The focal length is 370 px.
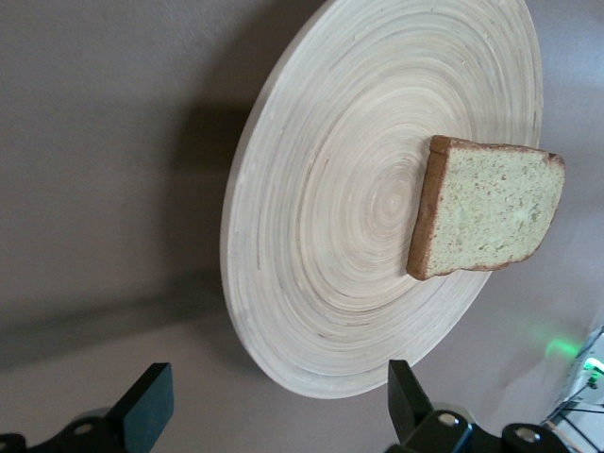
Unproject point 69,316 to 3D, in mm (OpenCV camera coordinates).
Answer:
(-119, 43, 183)

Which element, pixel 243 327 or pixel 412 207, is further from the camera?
pixel 412 207

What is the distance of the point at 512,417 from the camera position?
0.81 m

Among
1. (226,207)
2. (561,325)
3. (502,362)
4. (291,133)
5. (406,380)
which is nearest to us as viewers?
(406,380)

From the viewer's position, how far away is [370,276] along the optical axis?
11.62 inches

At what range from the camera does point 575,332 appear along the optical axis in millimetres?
875

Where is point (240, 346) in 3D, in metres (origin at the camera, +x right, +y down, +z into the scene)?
(-0.046, 0.083, 0.260)

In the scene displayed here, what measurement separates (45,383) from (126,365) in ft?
0.13

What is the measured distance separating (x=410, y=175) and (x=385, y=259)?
2.77 inches

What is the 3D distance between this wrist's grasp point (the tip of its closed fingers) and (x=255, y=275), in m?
0.05

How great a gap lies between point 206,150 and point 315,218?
80 mm

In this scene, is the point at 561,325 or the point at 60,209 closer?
the point at 60,209

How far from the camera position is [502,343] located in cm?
58.3

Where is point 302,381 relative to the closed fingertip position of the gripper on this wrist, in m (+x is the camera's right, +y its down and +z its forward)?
(0.009, 0.039, 0.080)

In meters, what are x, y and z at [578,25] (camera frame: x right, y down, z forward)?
(0.283, -0.212, 0.378)

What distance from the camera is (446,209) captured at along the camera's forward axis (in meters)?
0.29

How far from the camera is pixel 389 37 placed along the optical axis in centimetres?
20.6

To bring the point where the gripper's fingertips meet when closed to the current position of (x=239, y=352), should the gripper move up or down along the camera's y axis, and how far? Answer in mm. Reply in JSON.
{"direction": "down", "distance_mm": 25}

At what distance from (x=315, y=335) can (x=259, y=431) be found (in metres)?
0.11

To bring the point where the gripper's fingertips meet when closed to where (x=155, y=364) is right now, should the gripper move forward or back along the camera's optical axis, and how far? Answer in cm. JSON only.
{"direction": "back", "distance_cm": 1.9}

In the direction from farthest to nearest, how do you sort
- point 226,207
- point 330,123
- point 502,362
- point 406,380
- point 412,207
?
point 502,362 > point 412,207 > point 330,123 > point 226,207 > point 406,380

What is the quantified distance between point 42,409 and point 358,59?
0.822 feet

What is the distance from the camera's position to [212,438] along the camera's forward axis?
0.27 meters

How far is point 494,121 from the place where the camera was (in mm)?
302

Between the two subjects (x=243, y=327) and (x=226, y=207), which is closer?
(x=226, y=207)

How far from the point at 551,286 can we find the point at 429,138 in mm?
515

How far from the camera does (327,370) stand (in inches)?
10.53
